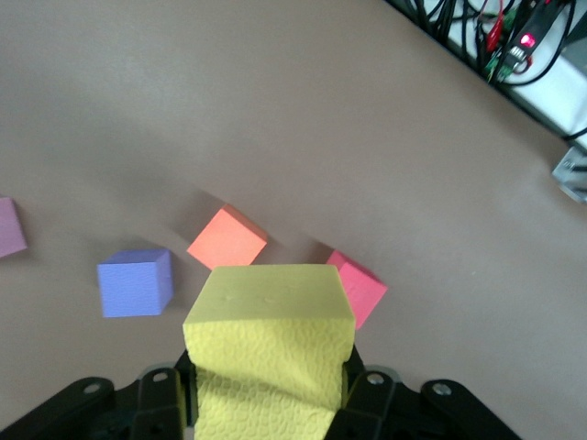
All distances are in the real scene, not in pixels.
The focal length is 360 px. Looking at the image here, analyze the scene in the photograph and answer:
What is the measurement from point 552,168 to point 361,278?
300 millimetres

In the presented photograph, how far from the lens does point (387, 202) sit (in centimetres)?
45.0

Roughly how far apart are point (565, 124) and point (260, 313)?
20.29 inches

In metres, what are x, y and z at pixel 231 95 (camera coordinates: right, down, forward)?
(-0.076, -0.149, 0.413)

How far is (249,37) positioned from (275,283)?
1.156 feet

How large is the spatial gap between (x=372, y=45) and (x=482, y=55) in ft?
0.462

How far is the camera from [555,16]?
41.7cm

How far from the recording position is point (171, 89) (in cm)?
40.6

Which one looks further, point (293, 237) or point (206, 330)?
point (293, 237)

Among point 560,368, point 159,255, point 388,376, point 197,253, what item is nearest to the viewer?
point 388,376

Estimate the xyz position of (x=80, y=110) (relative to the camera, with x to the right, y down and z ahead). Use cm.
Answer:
(-24.7, -13.0, 40.2)

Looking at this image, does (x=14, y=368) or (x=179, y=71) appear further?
(x=14, y=368)

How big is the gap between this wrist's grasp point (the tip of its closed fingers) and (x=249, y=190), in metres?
0.292

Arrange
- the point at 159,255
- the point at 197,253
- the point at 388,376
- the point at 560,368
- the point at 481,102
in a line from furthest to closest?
the point at 560,368
the point at 481,102
the point at 159,255
the point at 197,253
the point at 388,376

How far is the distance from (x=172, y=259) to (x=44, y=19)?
0.298 m

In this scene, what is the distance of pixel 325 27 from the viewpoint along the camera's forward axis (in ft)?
1.339

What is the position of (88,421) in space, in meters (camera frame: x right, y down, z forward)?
(-0.059, 0.056, 0.101)

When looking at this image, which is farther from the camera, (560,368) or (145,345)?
(560,368)

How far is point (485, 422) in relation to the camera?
0.305 feet

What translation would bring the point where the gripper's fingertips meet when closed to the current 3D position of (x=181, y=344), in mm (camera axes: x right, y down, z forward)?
(-140, 95, 297)

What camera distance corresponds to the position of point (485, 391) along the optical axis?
512 mm

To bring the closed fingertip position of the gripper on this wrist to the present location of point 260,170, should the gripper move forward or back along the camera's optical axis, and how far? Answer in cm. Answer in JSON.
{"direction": "forward", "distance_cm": 26.7}

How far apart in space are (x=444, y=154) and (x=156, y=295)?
38.2 centimetres

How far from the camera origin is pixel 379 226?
455 millimetres

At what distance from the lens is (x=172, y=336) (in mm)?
459

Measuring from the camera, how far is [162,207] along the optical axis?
0.429 meters

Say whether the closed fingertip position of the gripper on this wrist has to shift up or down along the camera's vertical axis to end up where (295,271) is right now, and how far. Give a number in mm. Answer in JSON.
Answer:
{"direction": "up", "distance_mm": 41}
